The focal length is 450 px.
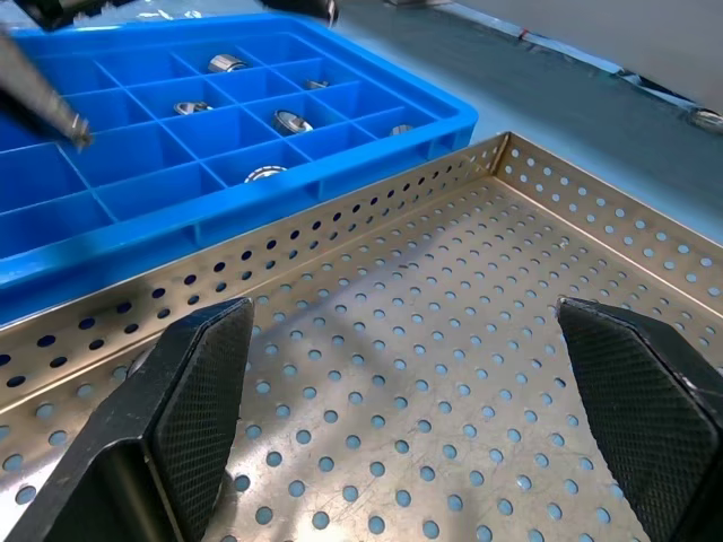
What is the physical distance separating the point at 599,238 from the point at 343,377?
8.78 inches

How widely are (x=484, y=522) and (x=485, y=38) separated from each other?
0.642 m

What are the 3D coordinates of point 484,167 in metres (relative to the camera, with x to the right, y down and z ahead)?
(0.098, -0.083, 0.347)

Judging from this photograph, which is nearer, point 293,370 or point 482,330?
point 293,370

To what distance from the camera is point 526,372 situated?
0.225 m

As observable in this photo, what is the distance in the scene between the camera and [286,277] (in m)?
0.245

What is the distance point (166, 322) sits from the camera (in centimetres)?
20.7

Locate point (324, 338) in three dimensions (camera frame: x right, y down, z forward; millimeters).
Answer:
(-17, 32, 220)

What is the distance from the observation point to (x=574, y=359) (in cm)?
9.4

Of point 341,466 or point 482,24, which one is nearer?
point 341,466

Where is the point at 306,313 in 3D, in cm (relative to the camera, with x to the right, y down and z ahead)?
(-2.7, 2.0, 22.8)

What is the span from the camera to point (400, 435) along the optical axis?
19.0 cm

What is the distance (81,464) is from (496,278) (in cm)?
25.0

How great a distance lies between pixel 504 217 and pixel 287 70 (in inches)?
8.38

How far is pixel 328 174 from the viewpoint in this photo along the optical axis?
22.7cm

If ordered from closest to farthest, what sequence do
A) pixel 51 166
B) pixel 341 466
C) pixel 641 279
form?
1. pixel 341 466
2. pixel 51 166
3. pixel 641 279

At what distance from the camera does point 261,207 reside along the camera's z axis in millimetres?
212

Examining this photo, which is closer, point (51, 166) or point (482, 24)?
point (51, 166)

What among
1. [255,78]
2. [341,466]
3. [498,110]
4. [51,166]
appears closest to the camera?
[341,466]

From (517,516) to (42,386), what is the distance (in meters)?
0.196

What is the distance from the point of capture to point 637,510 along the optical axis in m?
0.072

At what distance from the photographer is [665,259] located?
11.46 inches

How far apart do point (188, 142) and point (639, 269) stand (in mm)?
315
